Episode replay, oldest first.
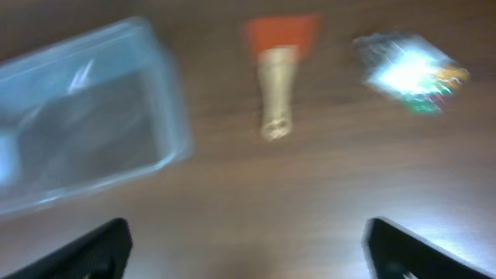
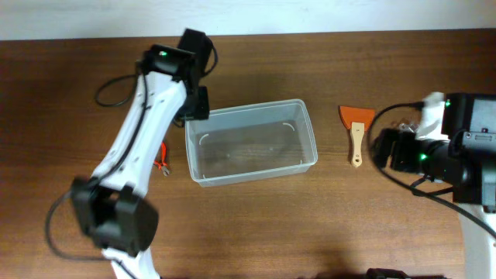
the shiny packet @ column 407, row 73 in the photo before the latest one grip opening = 0.10 m
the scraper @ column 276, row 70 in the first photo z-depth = 0.37 m
